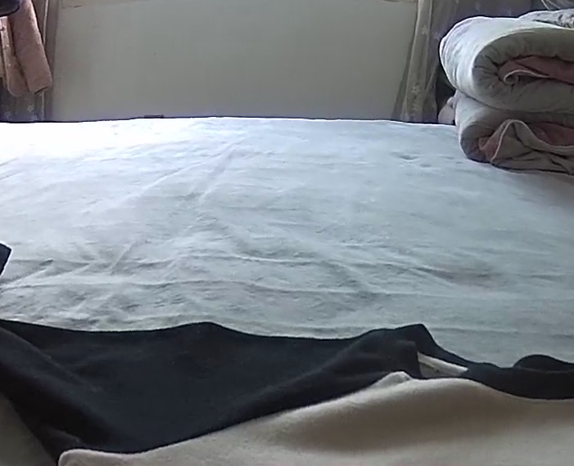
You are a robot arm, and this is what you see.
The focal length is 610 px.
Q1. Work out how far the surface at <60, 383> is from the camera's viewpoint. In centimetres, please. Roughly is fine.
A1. 29 cm, roughly.

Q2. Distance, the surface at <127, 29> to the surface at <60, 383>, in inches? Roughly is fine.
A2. 96 in

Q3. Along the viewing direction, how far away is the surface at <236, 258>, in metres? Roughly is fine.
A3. 0.53 m or so.

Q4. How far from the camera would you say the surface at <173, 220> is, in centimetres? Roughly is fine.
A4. 64 cm from the camera.

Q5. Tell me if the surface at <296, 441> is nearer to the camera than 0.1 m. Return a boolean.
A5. False

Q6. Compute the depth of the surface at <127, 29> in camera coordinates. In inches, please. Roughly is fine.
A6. The camera is 97 in from the surface at <127, 29>.

